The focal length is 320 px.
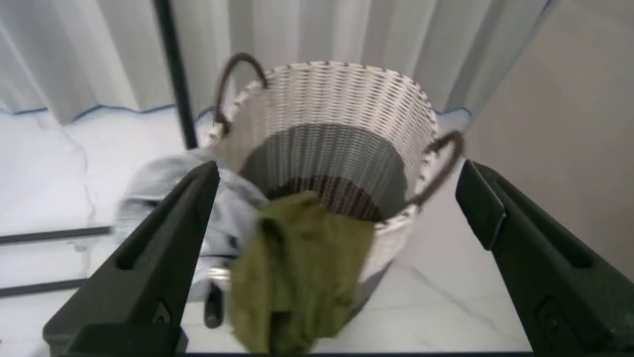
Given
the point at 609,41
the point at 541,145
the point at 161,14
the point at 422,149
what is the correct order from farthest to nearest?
the point at 541,145, the point at 609,41, the point at 422,149, the point at 161,14

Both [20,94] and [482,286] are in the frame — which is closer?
[482,286]

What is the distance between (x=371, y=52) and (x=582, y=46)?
0.57m

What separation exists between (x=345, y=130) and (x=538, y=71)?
646 mm

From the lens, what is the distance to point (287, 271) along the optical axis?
309 millimetres

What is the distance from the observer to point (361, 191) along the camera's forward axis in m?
0.82

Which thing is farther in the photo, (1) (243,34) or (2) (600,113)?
(1) (243,34)

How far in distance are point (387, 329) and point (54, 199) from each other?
3.088 ft

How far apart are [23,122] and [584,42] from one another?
1.69 metres

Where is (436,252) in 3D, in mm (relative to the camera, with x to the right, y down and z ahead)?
(342, 210, 904)

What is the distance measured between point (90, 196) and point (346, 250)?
86.6cm

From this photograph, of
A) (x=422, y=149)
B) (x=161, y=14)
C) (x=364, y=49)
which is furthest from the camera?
(x=364, y=49)

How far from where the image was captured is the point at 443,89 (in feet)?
4.19

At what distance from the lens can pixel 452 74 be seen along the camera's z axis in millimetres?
1228

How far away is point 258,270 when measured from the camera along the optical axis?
31.1 centimetres

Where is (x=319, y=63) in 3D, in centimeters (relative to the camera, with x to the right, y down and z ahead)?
(0.8, -21.9, 61.6)

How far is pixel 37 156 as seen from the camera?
3.174 ft

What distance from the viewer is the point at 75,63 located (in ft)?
3.42

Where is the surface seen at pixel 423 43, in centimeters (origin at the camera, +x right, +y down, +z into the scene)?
(36.3, -45.2, 107.3)

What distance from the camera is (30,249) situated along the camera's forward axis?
0.77m

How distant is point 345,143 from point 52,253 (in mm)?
757

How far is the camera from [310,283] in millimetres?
298

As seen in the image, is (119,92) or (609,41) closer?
(609,41)
